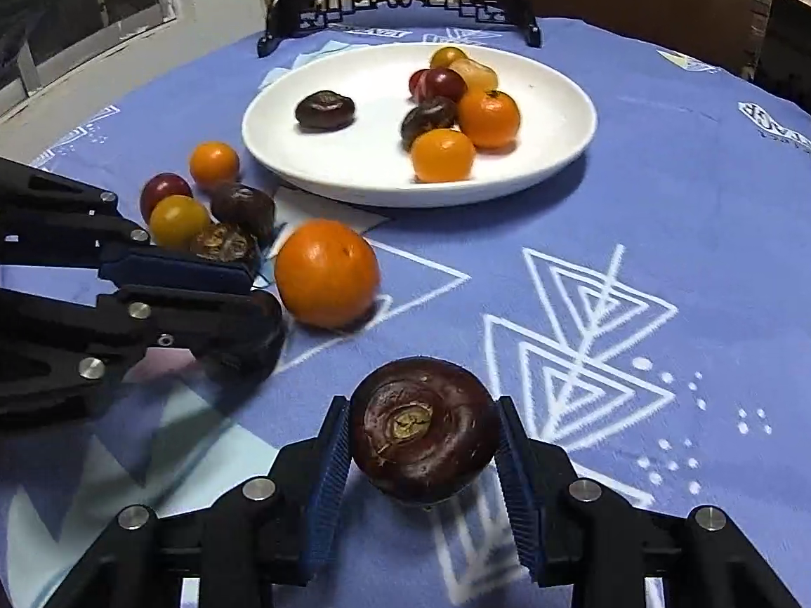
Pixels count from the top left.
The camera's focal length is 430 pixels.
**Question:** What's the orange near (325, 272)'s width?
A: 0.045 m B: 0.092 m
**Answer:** A

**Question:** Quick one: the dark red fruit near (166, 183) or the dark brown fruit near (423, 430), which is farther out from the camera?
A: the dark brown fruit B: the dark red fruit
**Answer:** B

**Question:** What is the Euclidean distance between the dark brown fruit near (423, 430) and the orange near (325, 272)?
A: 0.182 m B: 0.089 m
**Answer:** B

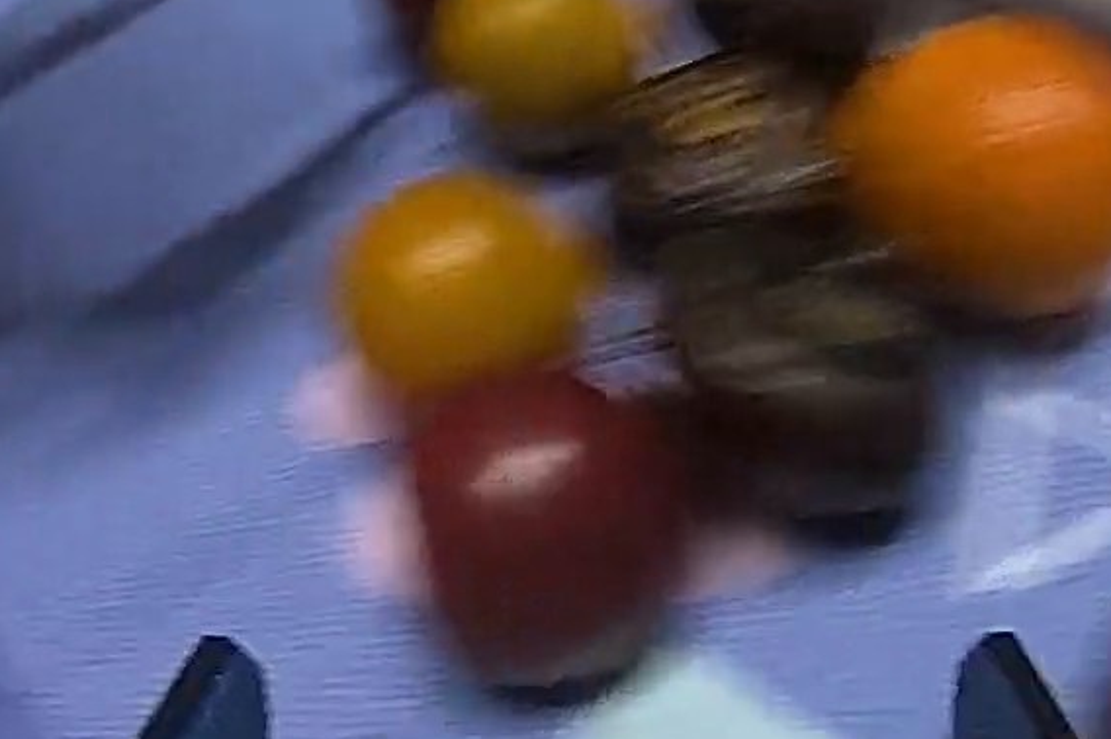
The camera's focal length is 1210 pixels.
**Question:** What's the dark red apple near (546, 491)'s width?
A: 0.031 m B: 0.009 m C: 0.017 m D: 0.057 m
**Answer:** A

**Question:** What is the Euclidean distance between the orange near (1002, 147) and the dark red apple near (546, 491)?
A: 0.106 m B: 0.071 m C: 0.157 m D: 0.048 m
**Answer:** B

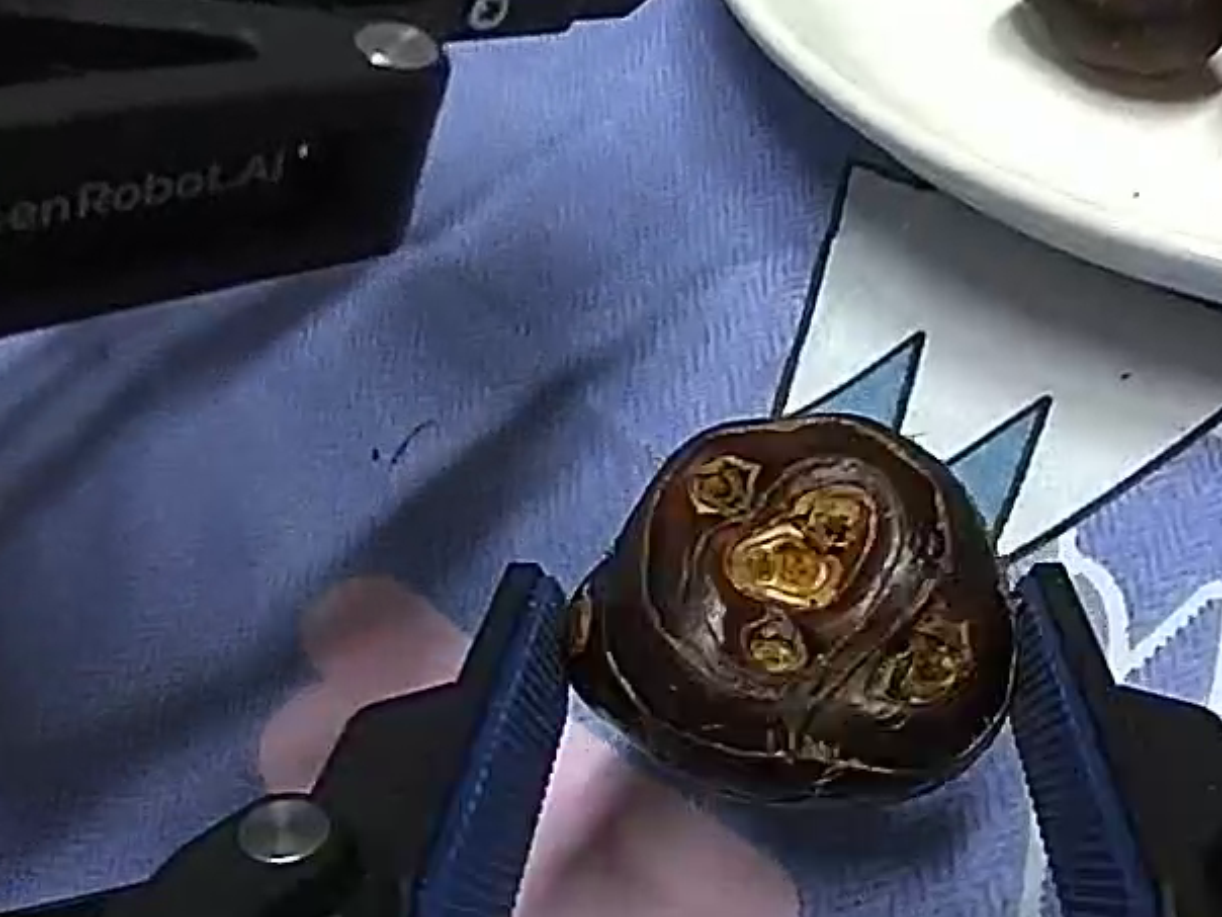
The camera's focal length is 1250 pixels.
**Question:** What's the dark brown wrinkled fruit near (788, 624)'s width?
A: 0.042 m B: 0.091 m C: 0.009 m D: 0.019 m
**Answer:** A

